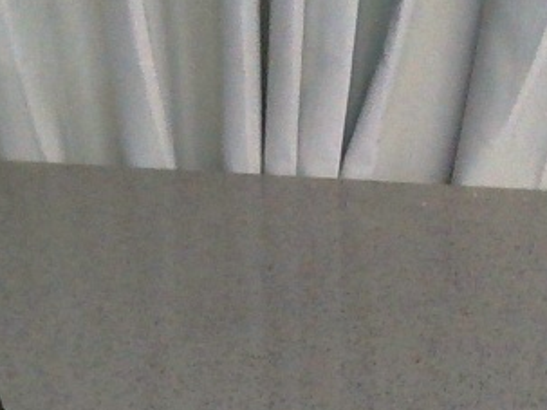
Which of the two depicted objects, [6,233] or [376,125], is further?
[376,125]

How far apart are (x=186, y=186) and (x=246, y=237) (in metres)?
0.112

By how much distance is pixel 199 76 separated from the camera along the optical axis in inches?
26.63

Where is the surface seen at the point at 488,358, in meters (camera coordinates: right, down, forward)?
(0.136, 0.097, 0.454)

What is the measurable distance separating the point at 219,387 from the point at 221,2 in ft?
1.122

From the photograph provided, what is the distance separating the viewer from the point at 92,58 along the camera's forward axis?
26.87 inches

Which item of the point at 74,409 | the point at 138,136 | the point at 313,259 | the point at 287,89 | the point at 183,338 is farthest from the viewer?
the point at 138,136

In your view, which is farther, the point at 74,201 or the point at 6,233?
the point at 74,201

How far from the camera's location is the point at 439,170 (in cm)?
67.9

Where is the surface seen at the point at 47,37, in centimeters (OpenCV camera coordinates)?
(-21.3, -15.7, 68.0)

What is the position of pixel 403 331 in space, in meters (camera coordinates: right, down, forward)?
(0.086, 0.085, 0.478)

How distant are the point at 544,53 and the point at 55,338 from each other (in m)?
0.422

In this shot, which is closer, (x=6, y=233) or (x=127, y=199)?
(x=6, y=233)

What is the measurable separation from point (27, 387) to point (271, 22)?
354 mm

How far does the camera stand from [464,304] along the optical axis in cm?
50.5

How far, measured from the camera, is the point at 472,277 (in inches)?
21.03

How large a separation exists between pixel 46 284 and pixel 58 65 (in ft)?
0.847

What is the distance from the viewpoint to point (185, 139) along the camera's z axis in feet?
2.337

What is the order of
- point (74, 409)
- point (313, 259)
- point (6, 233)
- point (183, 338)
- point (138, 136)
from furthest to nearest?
point (138, 136), point (6, 233), point (313, 259), point (183, 338), point (74, 409)

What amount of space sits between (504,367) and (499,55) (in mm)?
266

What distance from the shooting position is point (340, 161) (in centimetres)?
67.5

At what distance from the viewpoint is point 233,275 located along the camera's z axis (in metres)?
0.539

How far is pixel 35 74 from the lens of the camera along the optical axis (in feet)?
2.252
